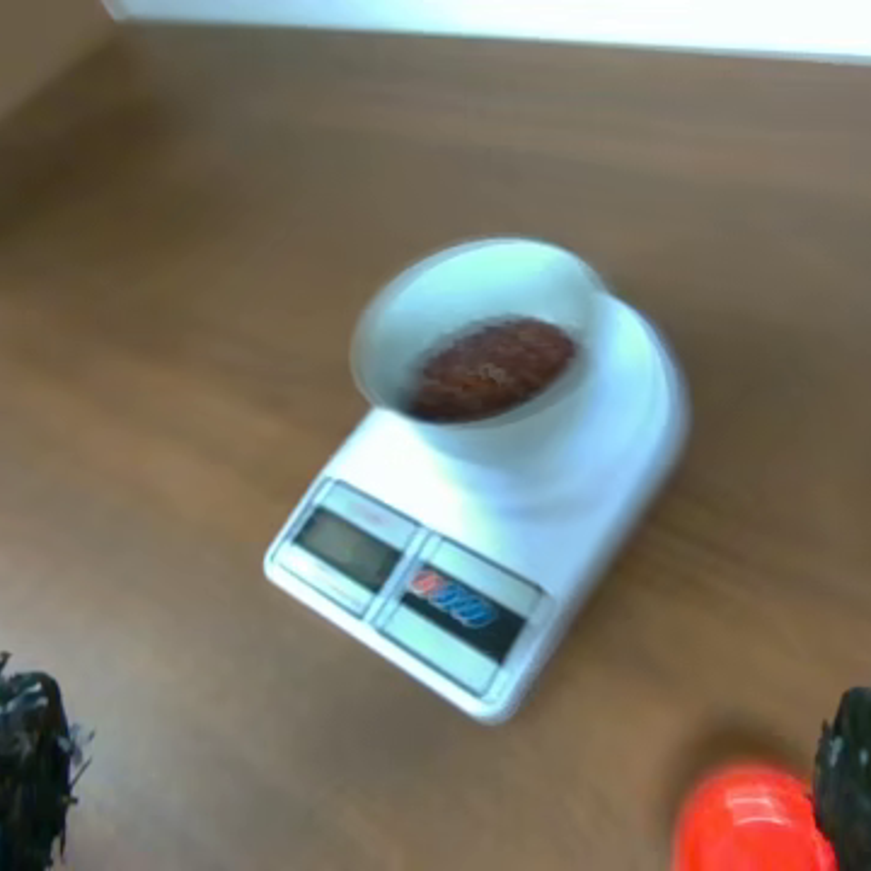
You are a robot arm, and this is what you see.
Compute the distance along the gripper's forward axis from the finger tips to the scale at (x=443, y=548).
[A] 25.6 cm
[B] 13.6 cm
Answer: [A]
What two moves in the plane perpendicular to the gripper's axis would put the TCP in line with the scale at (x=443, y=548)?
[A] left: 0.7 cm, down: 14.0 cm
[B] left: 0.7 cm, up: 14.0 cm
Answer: [A]
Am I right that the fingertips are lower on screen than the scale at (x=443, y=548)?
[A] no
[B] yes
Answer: [B]
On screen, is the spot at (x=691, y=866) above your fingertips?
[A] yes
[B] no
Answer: [B]
